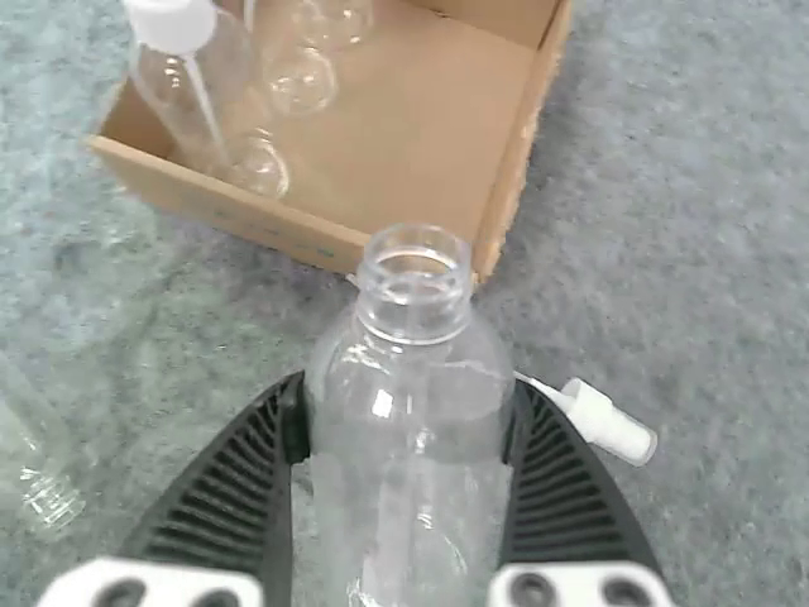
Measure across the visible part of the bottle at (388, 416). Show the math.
Real size ≈ 4.2 cm
Edges: (311, 416), (508, 416)
Apparent size = 508 - 311 = 197 px
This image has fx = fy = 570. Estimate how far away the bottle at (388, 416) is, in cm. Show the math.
Distance from the camera = focal length · real size / apparent size = 570 · 4.2 / 197 = 12.2 cm
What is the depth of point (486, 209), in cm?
27.4
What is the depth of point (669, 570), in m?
0.245
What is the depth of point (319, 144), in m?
0.280
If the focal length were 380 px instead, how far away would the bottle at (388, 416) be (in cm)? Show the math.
Distance from the camera = focal length · real size / apparent size = 380 · 4.2 / 197 = 8.1 cm
